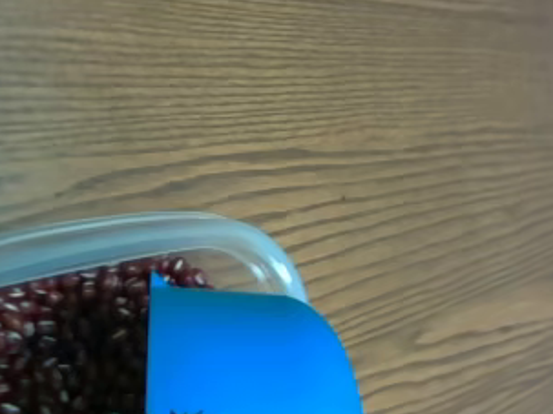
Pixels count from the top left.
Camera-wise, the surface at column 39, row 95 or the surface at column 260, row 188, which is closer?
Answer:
The surface at column 39, row 95.
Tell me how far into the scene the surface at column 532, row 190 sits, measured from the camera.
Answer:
About 19.7 inches.
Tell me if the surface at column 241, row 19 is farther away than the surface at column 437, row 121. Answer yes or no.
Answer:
No.
